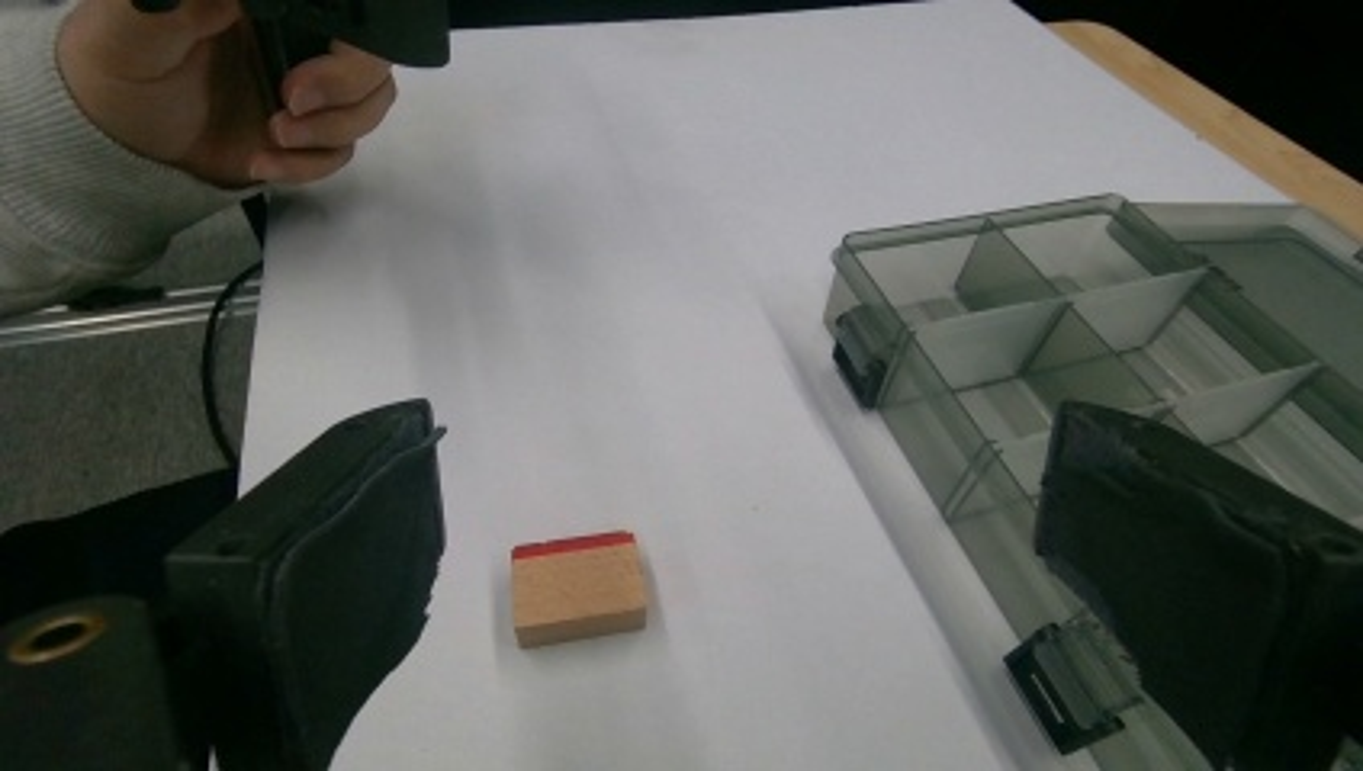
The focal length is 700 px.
Q1. Tell me how wide the small wooden block at [580, 599] is. Report lengths in centimetres. Digits only.
A1. 3.3

